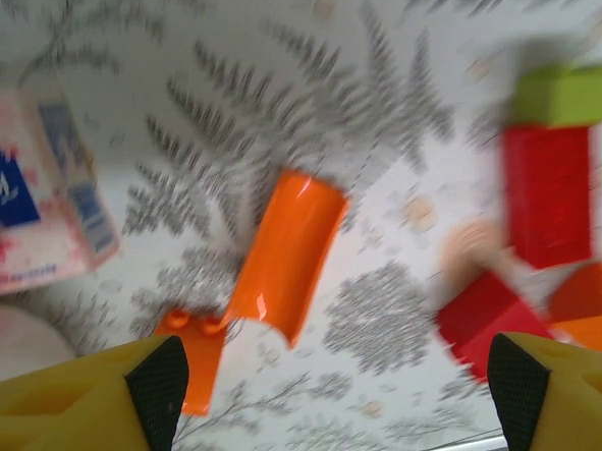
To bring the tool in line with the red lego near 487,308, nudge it right.
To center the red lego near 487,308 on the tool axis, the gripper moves 7.1 cm right and 5.0 cm down.
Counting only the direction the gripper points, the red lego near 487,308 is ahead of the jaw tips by 7.4 cm.
